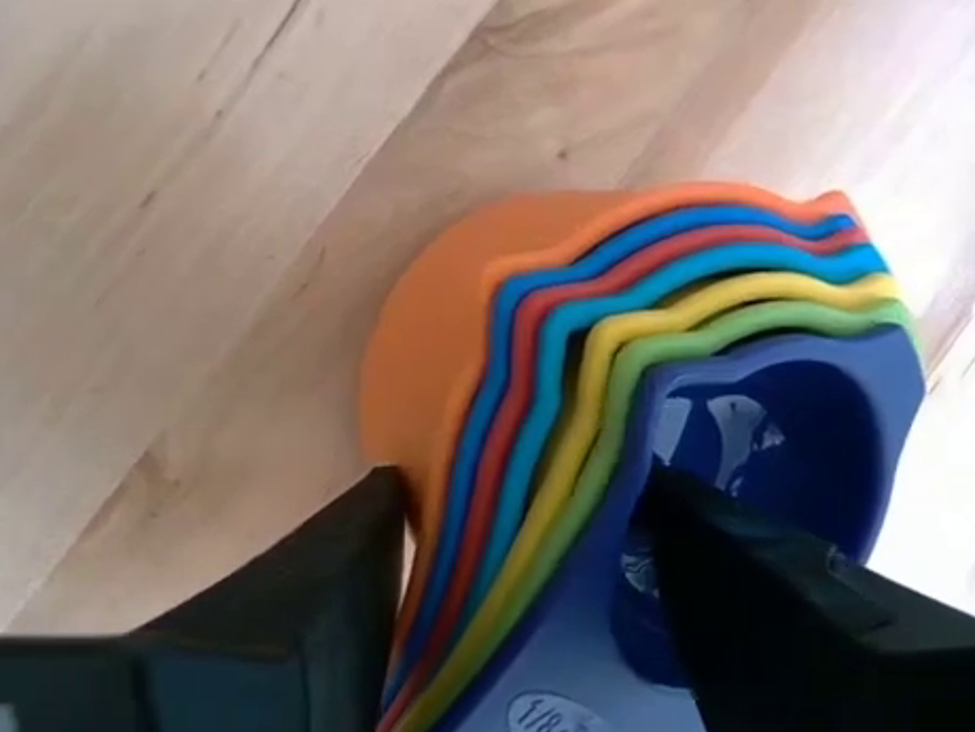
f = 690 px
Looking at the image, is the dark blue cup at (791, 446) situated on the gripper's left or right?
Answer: Right!
